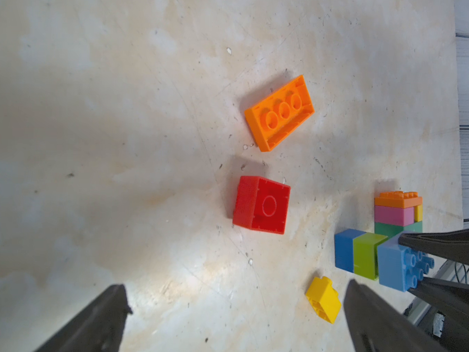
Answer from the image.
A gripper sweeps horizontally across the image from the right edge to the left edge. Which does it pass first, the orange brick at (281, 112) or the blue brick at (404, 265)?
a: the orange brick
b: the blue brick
b
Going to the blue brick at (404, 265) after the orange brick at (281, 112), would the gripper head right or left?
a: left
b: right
b
